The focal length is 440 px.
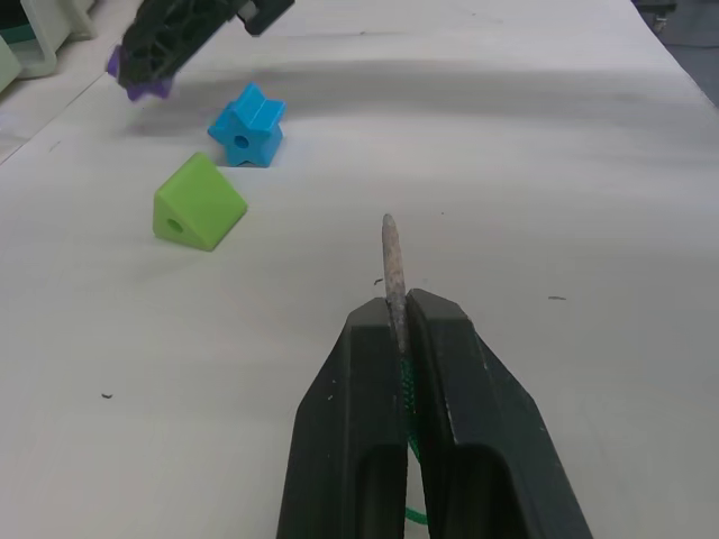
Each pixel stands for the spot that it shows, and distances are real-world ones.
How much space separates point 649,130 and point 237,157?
20.8 centimetres

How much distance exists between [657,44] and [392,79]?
17.5 centimetres

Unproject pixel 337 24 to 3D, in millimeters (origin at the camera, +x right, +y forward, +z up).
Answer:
(-16, 353, 196)

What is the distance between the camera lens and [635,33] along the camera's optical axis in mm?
297

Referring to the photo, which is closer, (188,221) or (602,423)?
(602,423)

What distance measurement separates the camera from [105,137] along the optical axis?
0.27 meters

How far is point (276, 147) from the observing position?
235 millimetres

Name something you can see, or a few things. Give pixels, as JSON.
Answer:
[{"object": "lace", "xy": [391, 264]}]

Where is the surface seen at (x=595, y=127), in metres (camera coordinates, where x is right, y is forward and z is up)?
(0.123, 0.226, 0.073)

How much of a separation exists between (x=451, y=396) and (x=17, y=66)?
40.2 centimetres

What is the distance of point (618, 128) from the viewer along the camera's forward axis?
0.22 metres

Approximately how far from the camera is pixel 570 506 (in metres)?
0.05

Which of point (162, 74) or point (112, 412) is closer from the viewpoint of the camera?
point (112, 412)

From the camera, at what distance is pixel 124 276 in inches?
7.30

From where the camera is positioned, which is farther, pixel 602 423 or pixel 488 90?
pixel 488 90

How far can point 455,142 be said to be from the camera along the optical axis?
0.739ft

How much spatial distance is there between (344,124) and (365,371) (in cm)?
20.3

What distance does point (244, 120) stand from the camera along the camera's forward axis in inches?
8.28
